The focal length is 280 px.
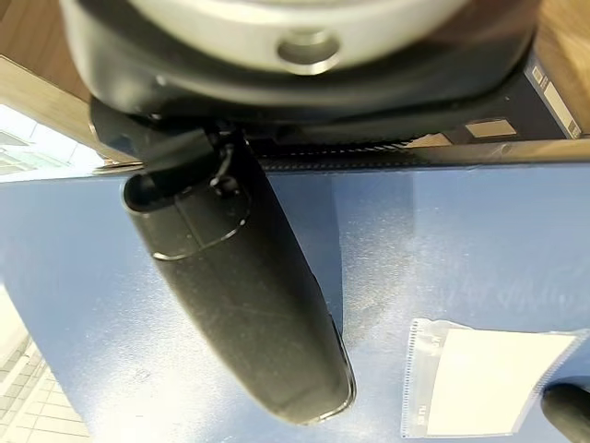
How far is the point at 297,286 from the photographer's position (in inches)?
3.14

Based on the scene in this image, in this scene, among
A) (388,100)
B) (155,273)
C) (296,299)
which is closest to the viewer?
(388,100)

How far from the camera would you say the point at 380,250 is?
0.338 ft

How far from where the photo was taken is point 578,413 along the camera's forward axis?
0.386ft

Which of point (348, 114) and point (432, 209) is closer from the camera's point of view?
point (348, 114)

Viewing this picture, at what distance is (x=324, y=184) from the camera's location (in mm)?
89

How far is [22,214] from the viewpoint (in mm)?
110

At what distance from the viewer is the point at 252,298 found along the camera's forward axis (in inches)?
2.97

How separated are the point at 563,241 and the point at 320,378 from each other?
9.2 centimetres

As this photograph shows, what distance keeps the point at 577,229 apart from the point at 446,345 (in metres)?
0.067

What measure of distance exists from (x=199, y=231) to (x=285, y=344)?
42 mm

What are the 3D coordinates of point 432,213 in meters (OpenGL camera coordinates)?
(0.047, 0.006, -0.094)

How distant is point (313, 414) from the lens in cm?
9.1

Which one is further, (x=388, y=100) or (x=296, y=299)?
(x=296, y=299)

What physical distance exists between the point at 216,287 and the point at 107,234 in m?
0.063

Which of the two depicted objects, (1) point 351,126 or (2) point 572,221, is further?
(2) point 572,221

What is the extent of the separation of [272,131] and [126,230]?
0.239ft

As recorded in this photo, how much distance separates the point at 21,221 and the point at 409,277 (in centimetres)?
15.5

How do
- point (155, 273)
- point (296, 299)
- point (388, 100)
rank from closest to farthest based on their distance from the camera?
point (388, 100) < point (296, 299) < point (155, 273)

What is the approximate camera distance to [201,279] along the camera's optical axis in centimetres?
7.0

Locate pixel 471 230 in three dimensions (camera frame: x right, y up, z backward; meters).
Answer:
(0.061, 0.000, -0.095)

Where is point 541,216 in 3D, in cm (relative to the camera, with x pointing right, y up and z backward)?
(8.1, 0.4, -9.0)

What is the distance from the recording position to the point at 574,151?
0.276ft
